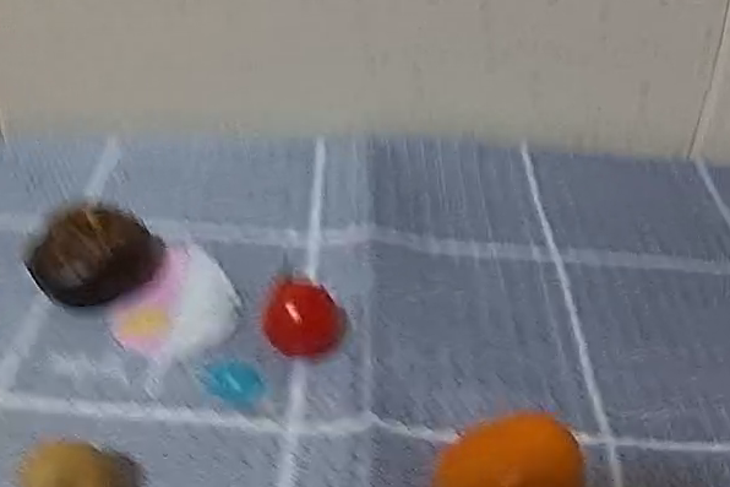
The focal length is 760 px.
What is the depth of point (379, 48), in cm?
36.0
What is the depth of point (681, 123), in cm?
37.3
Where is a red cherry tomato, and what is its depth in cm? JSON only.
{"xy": [299, 315], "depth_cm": 25.3}
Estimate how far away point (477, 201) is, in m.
0.342
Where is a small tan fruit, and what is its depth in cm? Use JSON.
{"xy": [70, 481], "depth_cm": 19.6}
